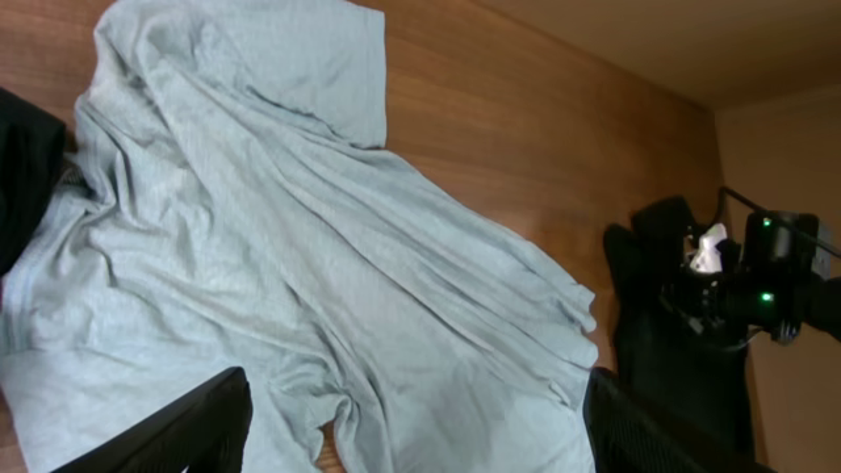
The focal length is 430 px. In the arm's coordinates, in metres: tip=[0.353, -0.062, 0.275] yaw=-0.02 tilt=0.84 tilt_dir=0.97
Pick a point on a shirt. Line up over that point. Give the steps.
Shirt: at (329, 263)
Where the gripper would land: (226, 343)
Error right in the image ≈ 0.081 m
Error up in the image ≈ 0.072 m
Image right, in the arm's axes = (cos(yaw), sin(yaw)) = (cos(-0.02), sin(-0.02)) = (1.000, -0.020)
Image up, in the arm's axes = (-sin(yaw), cos(yaw)) = (0.020, 1.000)
Move = error right * image right + error up * image up = 0.081 * (1.000, -0.020) + 0.072 * (0.020, 1.000) = (0.082, 0.070) m
Target = tip + move = (0.353, -0.062) + (0.082, 0.070) = (0.435, 0.008) m
Length of the move = sqrt(0.082^2 + 0.070^2) = 0.108 m
Lined up before the move (within 0.02 m)? 0.108 >= 0.02, so no
